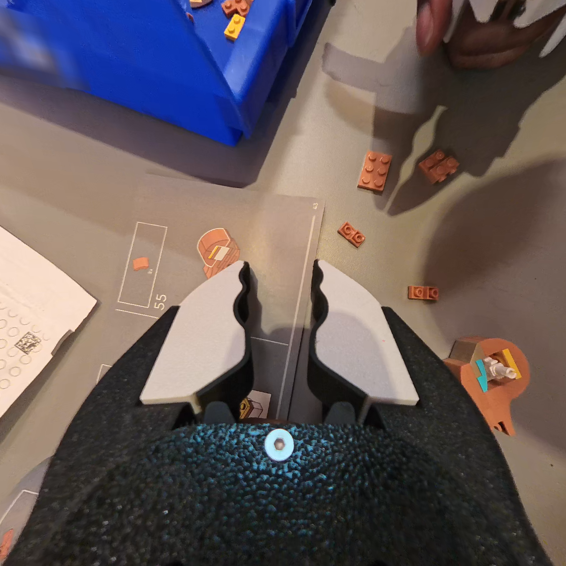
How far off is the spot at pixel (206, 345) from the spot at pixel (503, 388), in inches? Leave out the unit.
6

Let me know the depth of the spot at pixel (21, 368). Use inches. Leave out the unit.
6

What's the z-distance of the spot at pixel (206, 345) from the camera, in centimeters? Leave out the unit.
8

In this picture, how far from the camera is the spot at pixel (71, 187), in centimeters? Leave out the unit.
17

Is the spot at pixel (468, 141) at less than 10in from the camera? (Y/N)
Y

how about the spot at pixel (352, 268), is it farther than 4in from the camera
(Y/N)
Y

